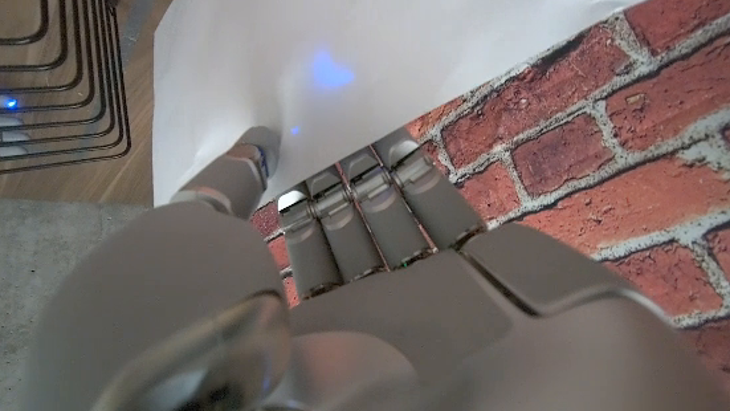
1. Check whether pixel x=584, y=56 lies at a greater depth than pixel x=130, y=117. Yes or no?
No.
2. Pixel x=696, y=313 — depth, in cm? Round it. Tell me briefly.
Its depth is about 28 cm.
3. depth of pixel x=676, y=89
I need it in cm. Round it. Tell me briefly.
29 cm or so.
